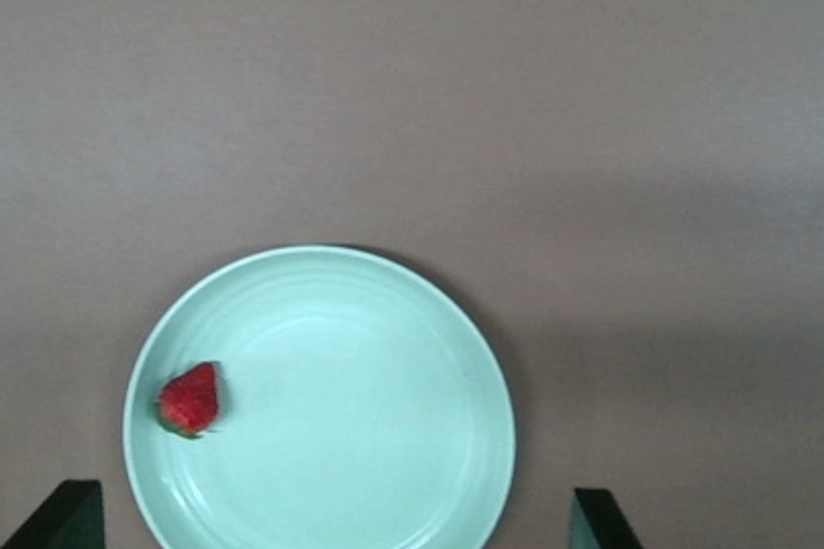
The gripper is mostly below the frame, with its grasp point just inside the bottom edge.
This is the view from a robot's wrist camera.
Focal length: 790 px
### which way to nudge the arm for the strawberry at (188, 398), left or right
It's left for the strawberry at (188, 398).

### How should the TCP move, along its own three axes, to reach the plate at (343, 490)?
Using the gripper's own axes, the move from the fingertips to the plate at (343, 490) is 1.4 cm to the left, 9.7 cm down and 24.9 cm forward.

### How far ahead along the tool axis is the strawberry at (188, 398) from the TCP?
Approx. 23.1 cm.

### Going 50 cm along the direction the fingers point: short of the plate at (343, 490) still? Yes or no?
No.

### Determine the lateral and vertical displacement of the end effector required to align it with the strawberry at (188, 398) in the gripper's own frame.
Move the gripper 9.0 cm to the left and 4.2 cm down.

